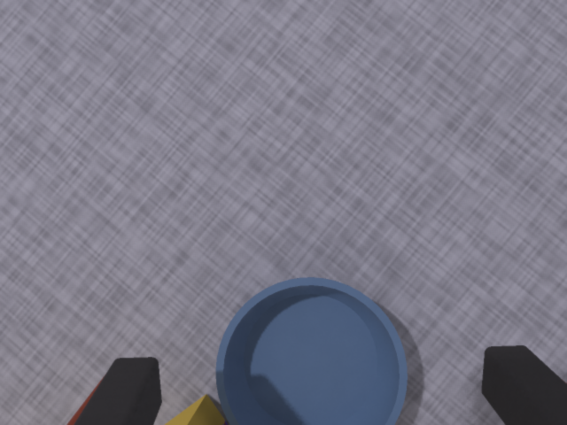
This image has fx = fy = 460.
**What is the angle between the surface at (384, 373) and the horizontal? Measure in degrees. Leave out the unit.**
64

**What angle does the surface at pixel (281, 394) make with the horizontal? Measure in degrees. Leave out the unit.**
0

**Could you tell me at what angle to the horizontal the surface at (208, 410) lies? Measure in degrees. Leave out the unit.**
90

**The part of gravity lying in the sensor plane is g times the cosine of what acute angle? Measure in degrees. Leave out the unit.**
86

